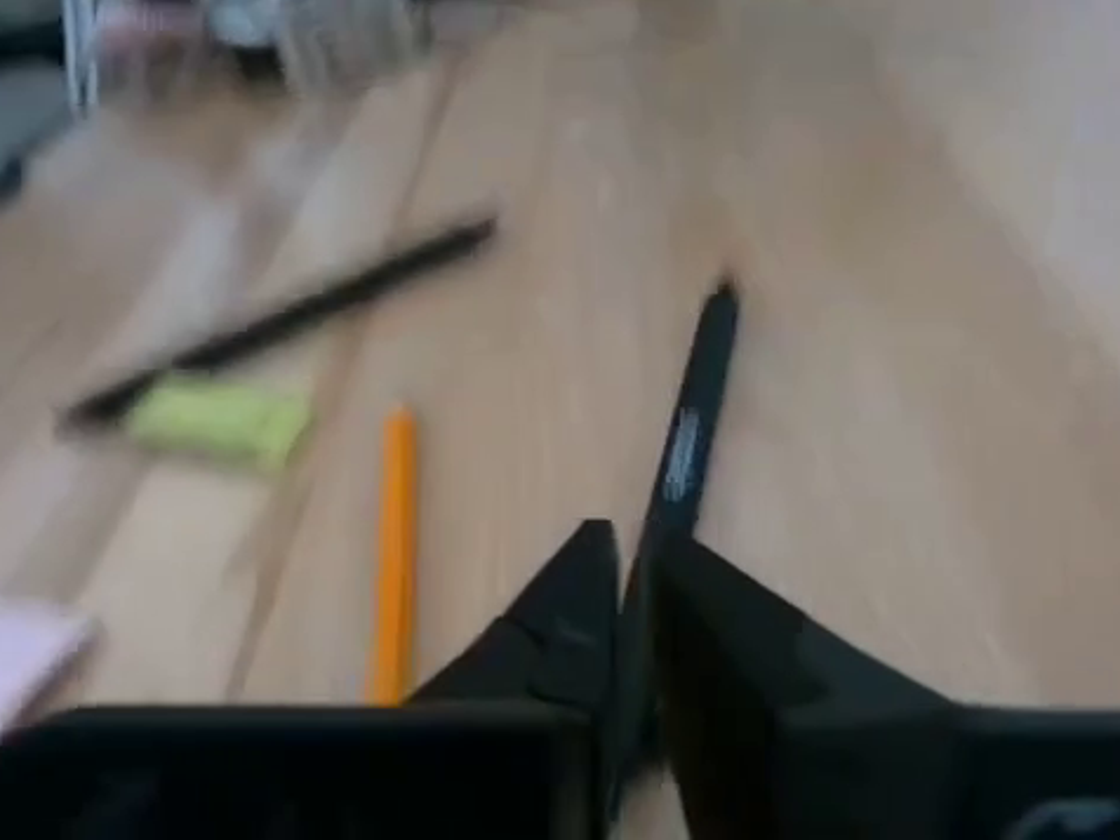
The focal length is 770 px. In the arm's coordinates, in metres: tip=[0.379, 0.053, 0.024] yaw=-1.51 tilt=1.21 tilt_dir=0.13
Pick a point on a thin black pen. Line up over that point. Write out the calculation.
Thin black pen: at (685, 436)
Going straight down, the gripper lands at: (651, 689)
Error right in the picture ≈ 0.014 m
Error up in the picture ≈ 0.057 m
Picture right, in the arm's axes = (cos(yaw), sin(yaw)) = (cos(-1.51), sin(-1.51)) = (0.061, -0.998)
Picture up, in the arm's axes = (-sin(yaw), cos(yaw)) = (0.998, 0.061)
Move = error right * picture right + error up * picture up = 0.014 * (0.061, -0.998) + 0.057 * (0.998, 0.061) = (0.058, -0.010) m
New position = tip + move = (0.379, 0.053) + (0.058, -0.010) = (0.437, 0.043) m
Distance to move = sqrt(0.058^2 + (-0.010)^2) = 0.059 m
Lined up before the move (within 0.02 m)? 0.059 >= 0.02, so no
